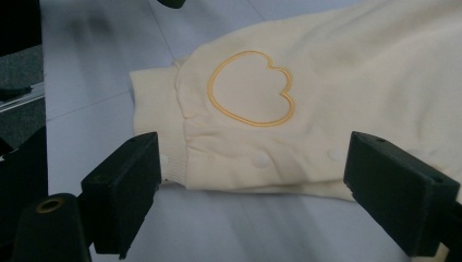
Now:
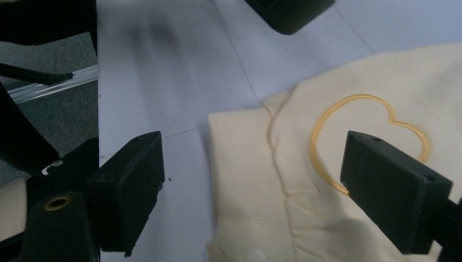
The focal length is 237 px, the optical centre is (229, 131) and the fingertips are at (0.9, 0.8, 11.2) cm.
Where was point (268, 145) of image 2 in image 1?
[174, 88]
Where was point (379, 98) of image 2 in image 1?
[262, 53]
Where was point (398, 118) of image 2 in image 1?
[274, 64]
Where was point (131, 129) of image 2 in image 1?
[74, 97]
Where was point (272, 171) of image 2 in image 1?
[176, 105]
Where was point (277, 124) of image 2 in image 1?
[183, 76]
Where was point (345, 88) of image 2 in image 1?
[237, 48]
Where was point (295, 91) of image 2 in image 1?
[195, 52]
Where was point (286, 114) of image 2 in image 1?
[187, 68]
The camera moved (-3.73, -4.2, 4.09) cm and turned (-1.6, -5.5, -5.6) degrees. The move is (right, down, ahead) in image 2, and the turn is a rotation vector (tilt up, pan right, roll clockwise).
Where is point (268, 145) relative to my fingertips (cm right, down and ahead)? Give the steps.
Match in image 1: (174, 88)
Lens distortion: small
Without the rotation = (174, 88) rotated by (1.6, 5.5, 5.6) degrees = (202, 78)
Shift in y = 78 − 145 = -67 px
Pixels from centre = 78 − 131 = -53 px
Depth = (focal length × move down − pixels from centre × move ahead) ÷ shift = (237 × (-4.2) − (-53) × 4.09) ÷ (-67) = (-995.4 − (-216.77)) ÷ (-67) = -778.63 ÷ (-67) = 11.6 cm
Right of the camera = (x − centre x) × depth ÷ focal length = (268 − 229) × 11.6 ÷ 237 = 1.9 cm
Down from the camera = (y − centre y) × depth ÷ focal length = (145 − 131) × 11.6 ÷ 237 = 0.7 cm
Offset = (right, down, depth) − fingertips = (1.9, 0.7, 11.6) − (0.9, 0.8, 11.2) = (1.0, -0.1, 0.4) cm
Between the fingers? yes
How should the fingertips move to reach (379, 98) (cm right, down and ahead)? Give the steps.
Match in image 1: (262, 53)
Lens distortion: small
Without the rotation = (262, 53) rotated by (1.6, 5.5, 5.6) degrees = (294, 49)
Shift in x = 294 − 379 = -85 px
Pixels from centre = 294 − 229 = 65 px
Depth = (focal length × move right − pixels from centre × move ahead) ÷ shift = (237 × (-3.73) − 65 × 4.09) ÷ (-85) = (-884.01 − 265.85) ÷ (-85) = -1149.86 ÷ (-85) = 13.5 cm
Right of the camera = (x − centre x) × depth ÷ focal length = (379 − 229) × 13.5 ÷ 237 = 8.5 cm
Down from the camera = (y − centre y) × depth ÷ focal length = (98 − 131) × 13.5 ÷ 237 = -1.9 cm
Offset = (right, down, depth) − fingertips = (8.5, -1.9, 13.5) − (0.9, 0.8, 11.2) = (7.6, -2.7, 2.3) cm
Between the fingers? no
